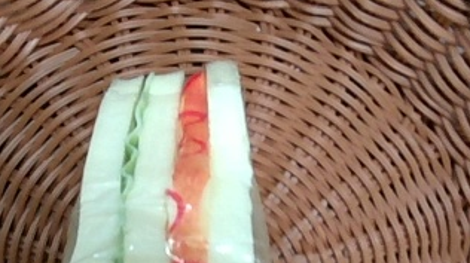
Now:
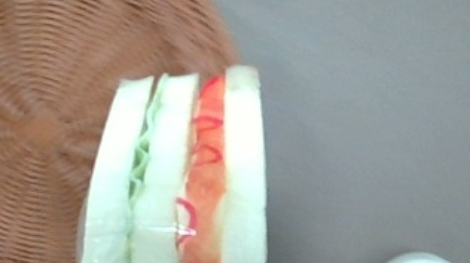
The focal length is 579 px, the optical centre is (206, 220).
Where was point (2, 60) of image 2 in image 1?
hidden
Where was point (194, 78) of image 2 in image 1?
moved
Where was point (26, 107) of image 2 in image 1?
hidden
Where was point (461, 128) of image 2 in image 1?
out of view
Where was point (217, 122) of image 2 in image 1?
moved
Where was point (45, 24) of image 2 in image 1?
[256, 102]
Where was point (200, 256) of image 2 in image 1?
moved
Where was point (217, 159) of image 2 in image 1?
moved
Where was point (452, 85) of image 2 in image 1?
out of view
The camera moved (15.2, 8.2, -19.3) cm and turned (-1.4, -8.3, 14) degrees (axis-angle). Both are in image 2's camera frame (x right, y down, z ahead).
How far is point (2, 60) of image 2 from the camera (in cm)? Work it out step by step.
Same point in image 1: hidden, so can't triangulate
Estimated depth: about 41.6 cm
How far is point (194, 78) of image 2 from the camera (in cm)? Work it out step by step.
Same point in image 1: it moved, so can't triangulate
Estimated depth: about 19.2 cm
